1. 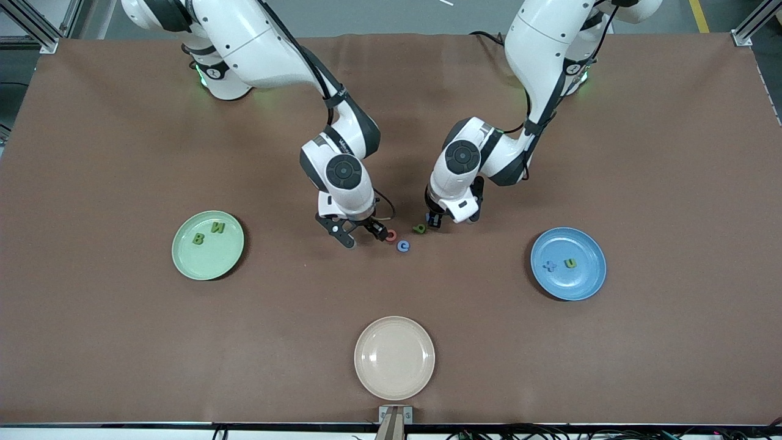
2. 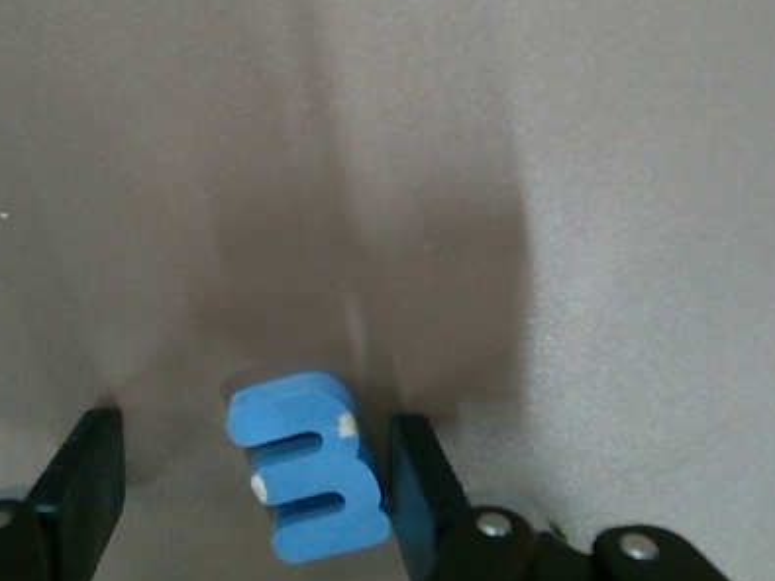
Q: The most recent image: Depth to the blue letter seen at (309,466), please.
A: 14.4cm
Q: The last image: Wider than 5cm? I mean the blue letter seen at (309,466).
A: nope
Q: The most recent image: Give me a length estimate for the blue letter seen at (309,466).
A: 3.7cm
